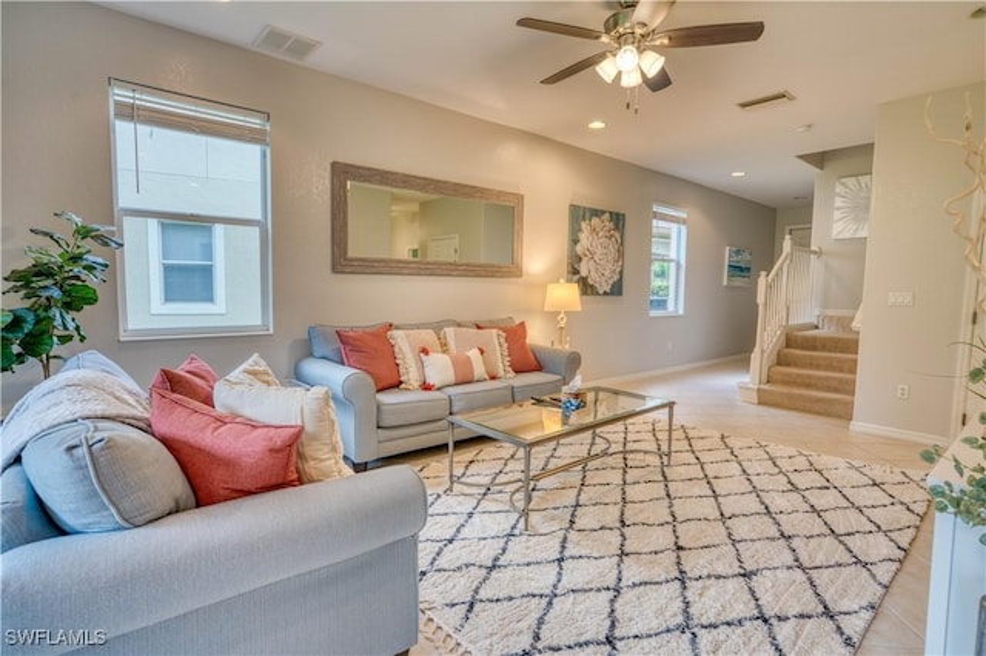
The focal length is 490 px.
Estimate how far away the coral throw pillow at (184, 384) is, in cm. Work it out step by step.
Opposite edges: (151, 387), (214, 405)
Physical size ≈ 22.5 cm
Size in pixels = √((214 − 151)² + (405 − 387)²) = 66 px
Distance = focal length × physical size ÷ size in pixels = 490 × 22.5 ÷ 66 = 167.0 cm
